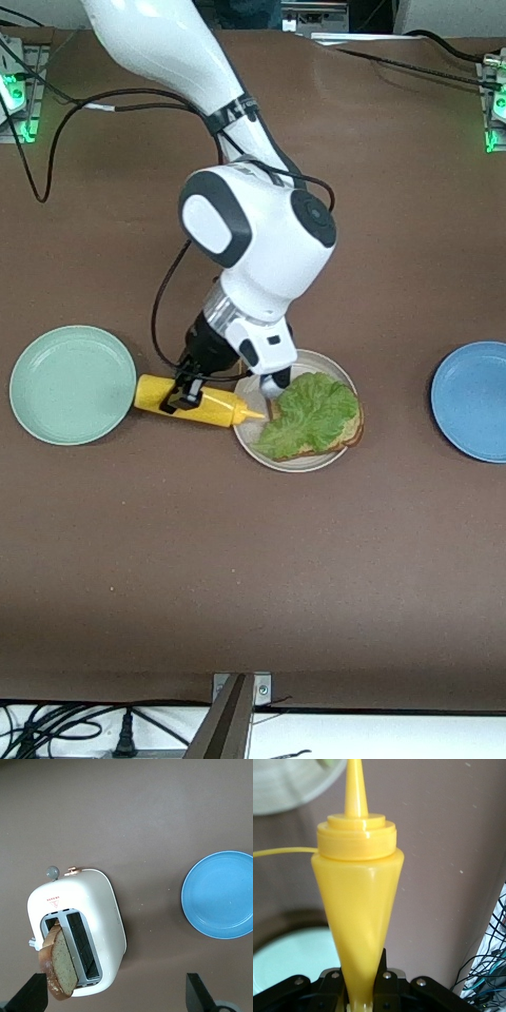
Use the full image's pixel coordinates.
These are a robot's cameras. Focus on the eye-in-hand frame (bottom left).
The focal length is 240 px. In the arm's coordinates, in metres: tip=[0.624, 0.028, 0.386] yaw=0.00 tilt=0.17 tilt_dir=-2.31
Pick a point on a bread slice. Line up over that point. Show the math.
Bread slice: at (60, 962)
Spot straight below the gripper: (147, 880)
Offset right in the image: about -0.131 m
Offset up in the image: about -0.101 m
Image right, in the arm's axes = (cos(yaw), sin(yaw)) = (cos(0.00), sin(0.00)) = (1.000, 0.000)
Image up, in the arm's axes = (-sin(yaw), cos(yaw)) = (0.000, 1.000)
Move = offset right * image right + offset up * image up = -0.131 * (1.000, 0.000) + (-0.101) * (0.000, 1.000) = (-0.131, -0.101) m
Target = tip + move = (0.624, 0.028) + (-0.131, -0.101) = (0.493, -0.073) m
Length of the move = sqrt((-0.131)^2 + (-0.101)^2) = 0.165 m
Lined up before moving (within 0.02 m)? 0.165 >= 0.02, so no
